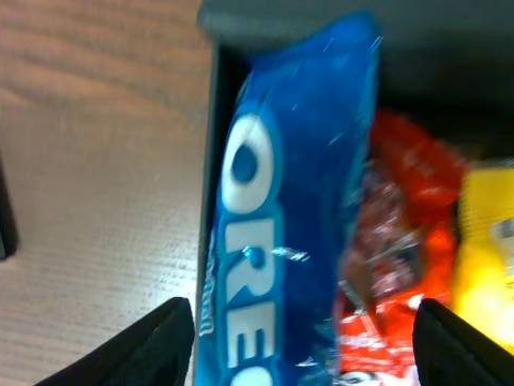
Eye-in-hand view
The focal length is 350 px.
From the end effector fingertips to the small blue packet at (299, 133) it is 5 centimeters.
